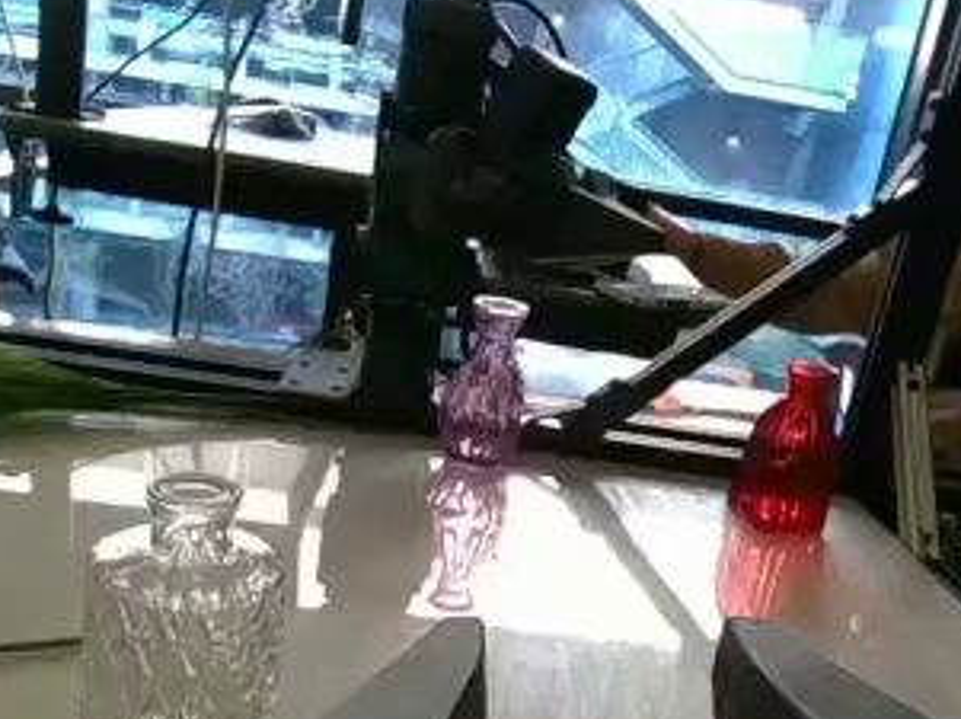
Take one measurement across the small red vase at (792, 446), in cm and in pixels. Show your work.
Physical span ≈ 6.1 cm
Edges: (753, 433), (838, 461)
Span in pixels = √((838 − 753)² + (461 − 433)²) = 89 px
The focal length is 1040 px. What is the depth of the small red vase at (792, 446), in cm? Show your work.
Distance = focal length × physical span ÷ span in pixels = 1040 × 6.1 ÷ 89 = 71.3 cm
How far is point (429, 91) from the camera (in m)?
0.616
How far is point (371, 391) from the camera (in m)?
0.761
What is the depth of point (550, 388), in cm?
89.2
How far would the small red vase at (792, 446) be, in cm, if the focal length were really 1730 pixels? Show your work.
Distance = focal length × physical span ÷ span in pixels = 1730 × 6.1 ÷ 89 = 118.6 cm
